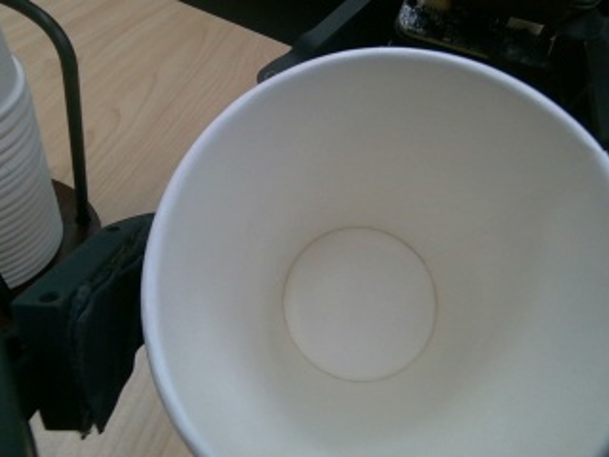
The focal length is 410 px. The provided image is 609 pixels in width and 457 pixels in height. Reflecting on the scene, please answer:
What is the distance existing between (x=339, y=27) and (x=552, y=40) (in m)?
0.07

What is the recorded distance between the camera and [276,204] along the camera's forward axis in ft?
0.29

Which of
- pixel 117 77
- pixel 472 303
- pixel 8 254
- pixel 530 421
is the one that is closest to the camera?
pixel 530 421

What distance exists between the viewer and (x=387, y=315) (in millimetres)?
105

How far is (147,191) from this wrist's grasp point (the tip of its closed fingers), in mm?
210

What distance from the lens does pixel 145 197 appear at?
11.04 inches

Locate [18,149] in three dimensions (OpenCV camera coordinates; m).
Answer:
(-0.118, -0.033, 0.165)

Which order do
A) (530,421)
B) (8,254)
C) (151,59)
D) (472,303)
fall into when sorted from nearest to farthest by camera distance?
(530,421) → (472,303) → (8,254) → (151,59)

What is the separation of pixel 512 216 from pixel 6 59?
0.18m

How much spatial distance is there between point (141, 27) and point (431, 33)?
38.5cm

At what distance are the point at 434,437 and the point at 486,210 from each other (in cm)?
4.3

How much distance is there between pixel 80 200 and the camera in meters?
0.23

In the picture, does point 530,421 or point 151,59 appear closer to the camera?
point 530,421

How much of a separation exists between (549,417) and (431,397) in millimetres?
27

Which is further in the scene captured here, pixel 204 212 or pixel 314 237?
pixel 314 237

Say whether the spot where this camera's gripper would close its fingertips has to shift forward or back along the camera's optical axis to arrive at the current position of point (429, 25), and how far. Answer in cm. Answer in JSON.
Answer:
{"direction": "forward", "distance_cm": 2.3}

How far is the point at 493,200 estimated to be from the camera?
79mm

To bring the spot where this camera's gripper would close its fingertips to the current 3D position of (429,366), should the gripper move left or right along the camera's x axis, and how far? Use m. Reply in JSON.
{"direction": "right", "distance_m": 0.020}

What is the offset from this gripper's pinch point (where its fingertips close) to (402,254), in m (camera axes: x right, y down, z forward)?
(0.016, 0.000, -0.009)

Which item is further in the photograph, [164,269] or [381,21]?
[381,21]

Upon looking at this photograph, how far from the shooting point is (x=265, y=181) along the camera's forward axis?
80 mm

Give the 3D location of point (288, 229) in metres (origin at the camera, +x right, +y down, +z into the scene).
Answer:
(-0.004, 0.000, 0.097)

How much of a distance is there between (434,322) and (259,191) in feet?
0.18

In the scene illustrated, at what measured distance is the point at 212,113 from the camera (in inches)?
14.16

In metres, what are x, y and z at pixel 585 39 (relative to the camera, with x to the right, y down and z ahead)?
(0.087, -0.059, 0.129)

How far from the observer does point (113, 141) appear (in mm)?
304

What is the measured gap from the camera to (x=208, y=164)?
0.07 meters
